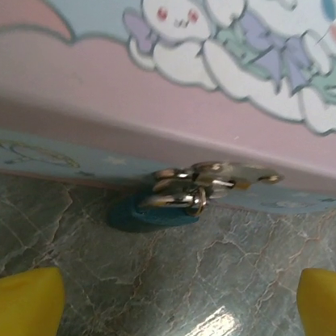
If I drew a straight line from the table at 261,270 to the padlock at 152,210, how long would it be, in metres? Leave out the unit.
0.077
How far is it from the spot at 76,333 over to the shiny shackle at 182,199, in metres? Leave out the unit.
0.062
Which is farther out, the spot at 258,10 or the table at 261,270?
table at 261,270
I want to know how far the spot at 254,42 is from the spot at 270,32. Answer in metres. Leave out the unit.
0.006
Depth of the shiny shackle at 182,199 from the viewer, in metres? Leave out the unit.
0.087
